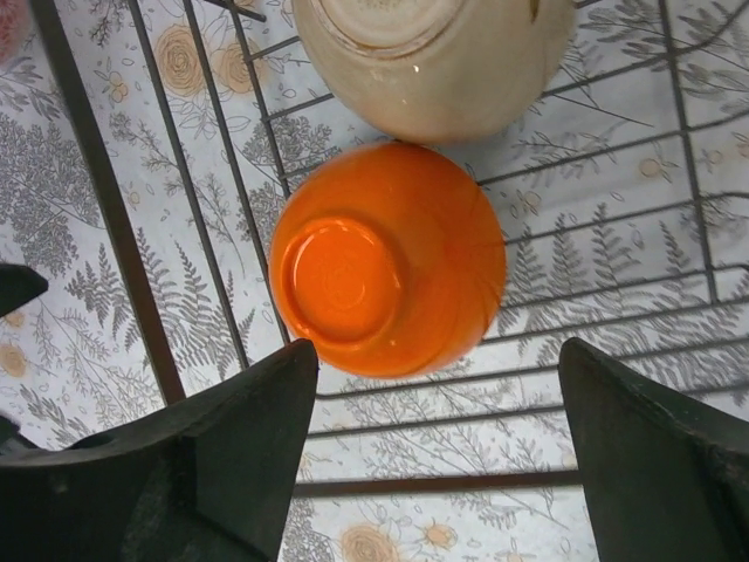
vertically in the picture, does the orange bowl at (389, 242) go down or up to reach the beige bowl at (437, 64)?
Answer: up
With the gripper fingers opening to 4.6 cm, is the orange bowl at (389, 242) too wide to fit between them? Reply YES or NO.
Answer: YES
